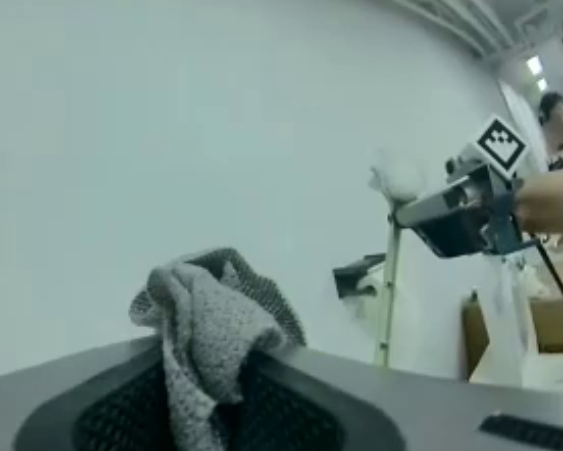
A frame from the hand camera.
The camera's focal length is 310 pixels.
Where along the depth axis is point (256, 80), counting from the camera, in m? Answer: Point (256, 80) sits about 0.938 m away.
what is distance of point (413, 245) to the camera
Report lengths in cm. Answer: It's about 130.0 cm away.
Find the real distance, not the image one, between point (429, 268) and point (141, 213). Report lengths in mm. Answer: It comes to 1216 mm.
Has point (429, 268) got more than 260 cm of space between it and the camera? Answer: No
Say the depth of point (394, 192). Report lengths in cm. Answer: Depth: 39.2 cm.
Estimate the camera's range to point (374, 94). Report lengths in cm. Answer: Its depth is about 137.3 cm.
